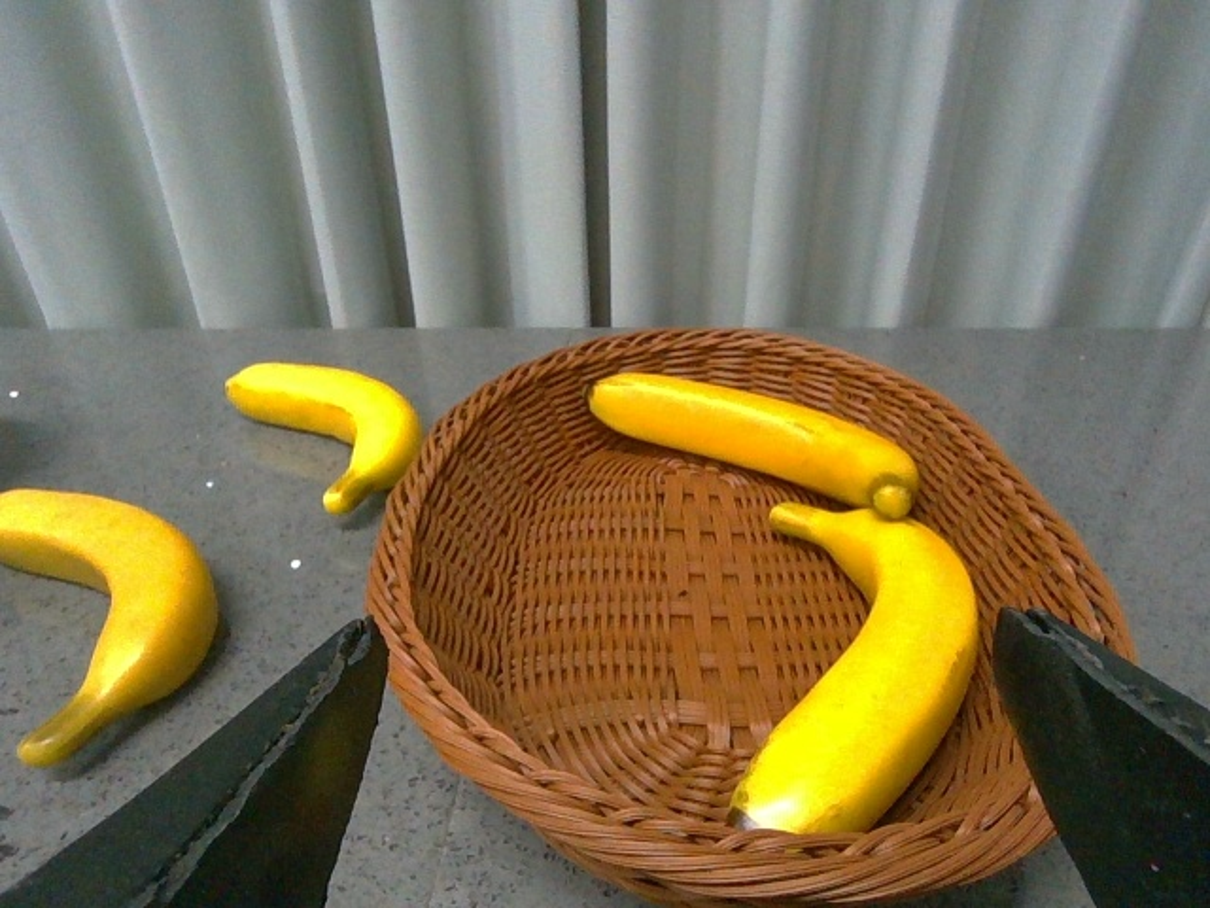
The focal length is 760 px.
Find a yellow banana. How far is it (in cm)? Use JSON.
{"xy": [796, 443], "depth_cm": 37.2}
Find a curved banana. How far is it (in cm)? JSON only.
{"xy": [846, 751], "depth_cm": 21.6}
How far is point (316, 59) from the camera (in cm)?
56.9
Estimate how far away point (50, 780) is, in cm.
26.6
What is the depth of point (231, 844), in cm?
6.6
